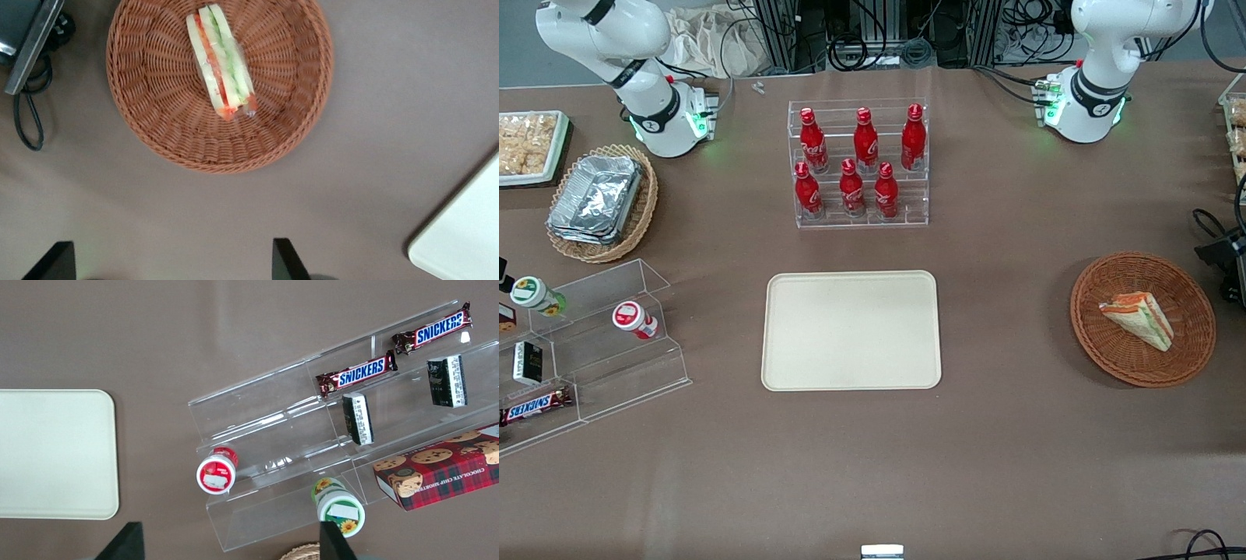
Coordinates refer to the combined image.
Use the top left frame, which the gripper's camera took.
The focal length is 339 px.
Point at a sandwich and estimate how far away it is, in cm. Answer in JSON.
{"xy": [220, 62], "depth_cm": 39.3}
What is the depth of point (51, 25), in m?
0.423
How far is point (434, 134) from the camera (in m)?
0.501
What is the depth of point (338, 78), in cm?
48.4
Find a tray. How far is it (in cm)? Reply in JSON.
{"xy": [464, 238], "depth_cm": 55.5}
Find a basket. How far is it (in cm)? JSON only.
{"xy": [150, 91], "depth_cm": 49.9}
